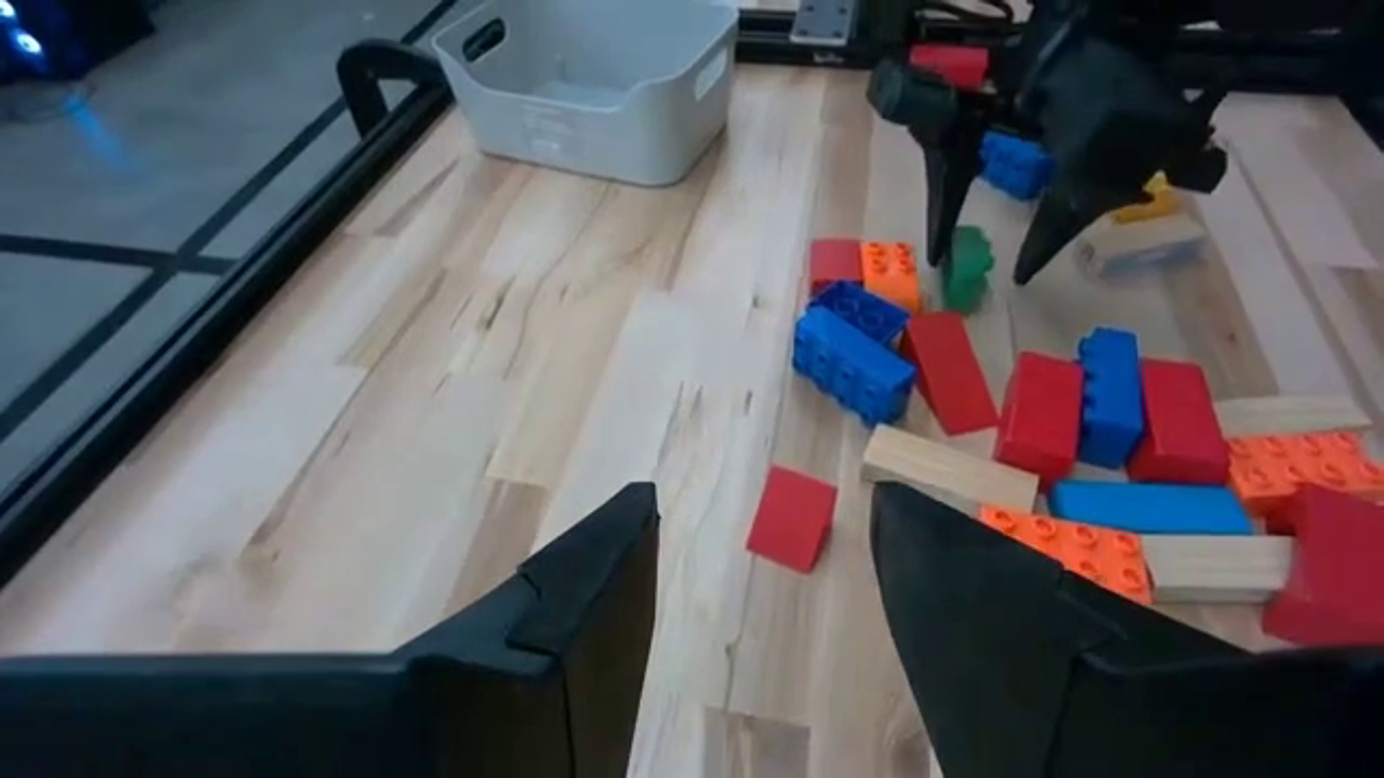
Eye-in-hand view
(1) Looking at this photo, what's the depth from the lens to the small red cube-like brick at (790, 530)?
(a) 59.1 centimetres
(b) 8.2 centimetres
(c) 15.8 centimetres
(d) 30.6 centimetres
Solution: (d)
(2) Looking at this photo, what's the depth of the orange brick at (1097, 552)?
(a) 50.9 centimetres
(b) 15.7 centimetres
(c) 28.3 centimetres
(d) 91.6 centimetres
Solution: (c)
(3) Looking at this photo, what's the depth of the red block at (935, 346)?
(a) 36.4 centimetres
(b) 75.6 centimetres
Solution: (a)
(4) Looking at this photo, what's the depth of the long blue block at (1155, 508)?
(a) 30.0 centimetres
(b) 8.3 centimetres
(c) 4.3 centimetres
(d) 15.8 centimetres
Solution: (a)
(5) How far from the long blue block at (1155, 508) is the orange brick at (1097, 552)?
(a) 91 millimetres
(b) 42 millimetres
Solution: (b)
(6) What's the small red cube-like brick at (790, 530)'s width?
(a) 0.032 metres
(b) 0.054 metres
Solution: (a)
